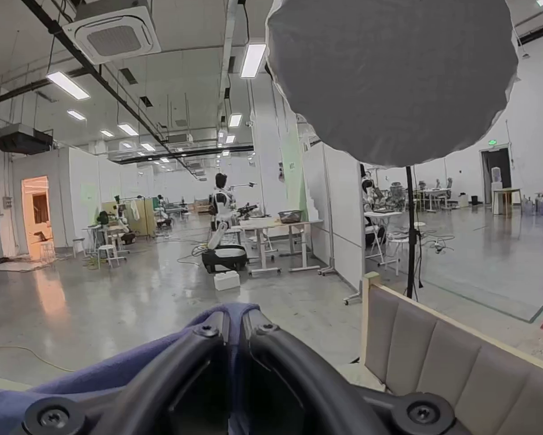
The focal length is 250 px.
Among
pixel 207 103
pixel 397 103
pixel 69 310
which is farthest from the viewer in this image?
pixel 207 103

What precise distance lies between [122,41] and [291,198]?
3.354 metres

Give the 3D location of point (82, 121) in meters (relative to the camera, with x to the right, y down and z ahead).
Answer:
(-5.416, -2.768, 5.622)

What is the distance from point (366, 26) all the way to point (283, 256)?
4.157 metres

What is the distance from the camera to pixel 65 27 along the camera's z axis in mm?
1593

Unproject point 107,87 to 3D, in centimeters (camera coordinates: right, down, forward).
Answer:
(-311.2, -250.0, 376.6)

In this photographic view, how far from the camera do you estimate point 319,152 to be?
3439mm

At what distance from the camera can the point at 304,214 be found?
143.84 inches

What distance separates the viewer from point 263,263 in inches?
146.27

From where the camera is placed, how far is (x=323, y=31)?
584mm

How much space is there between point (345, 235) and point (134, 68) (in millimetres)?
6761

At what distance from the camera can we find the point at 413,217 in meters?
1.130

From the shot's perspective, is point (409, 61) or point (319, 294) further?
point (319, 294)

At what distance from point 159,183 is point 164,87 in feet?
10.137

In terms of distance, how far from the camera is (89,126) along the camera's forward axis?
580.6cm

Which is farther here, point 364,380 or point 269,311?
point 269,311

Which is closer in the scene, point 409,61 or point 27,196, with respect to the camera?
point 409,61

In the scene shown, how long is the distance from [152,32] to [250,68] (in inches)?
80.75

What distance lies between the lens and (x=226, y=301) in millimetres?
2837

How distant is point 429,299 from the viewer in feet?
7.790

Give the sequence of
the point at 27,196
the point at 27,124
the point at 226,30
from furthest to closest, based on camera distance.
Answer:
the point at 27,196
the point at 27,124
the point at 226,30

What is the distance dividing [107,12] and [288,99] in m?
2.655

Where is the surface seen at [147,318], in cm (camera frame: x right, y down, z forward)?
(-129.1, 111.0, 238.1)
